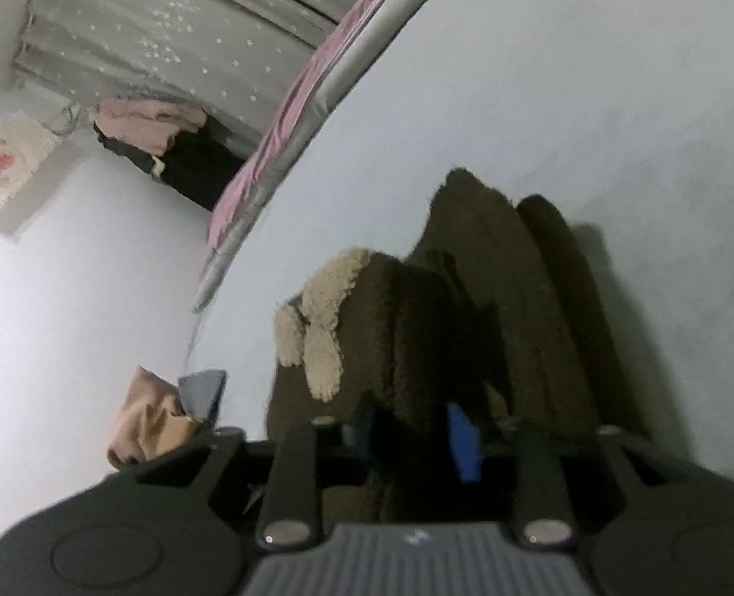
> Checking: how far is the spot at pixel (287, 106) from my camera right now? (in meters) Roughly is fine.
Approximately 1.1 m.
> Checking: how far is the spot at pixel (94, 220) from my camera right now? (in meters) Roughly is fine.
Approximately 2.2 m.
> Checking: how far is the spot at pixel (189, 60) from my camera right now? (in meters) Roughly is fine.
Approximately 2.2 m.
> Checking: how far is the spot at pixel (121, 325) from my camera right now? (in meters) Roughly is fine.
Approximately 2.0 m.
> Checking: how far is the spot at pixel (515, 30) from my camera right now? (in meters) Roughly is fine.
Approximately 0.4 m.
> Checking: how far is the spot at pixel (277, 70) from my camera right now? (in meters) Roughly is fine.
Approximately 2.2 m.
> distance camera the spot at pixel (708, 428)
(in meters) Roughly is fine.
The spot at pixel (708, 428) sits about 0.1 m away.
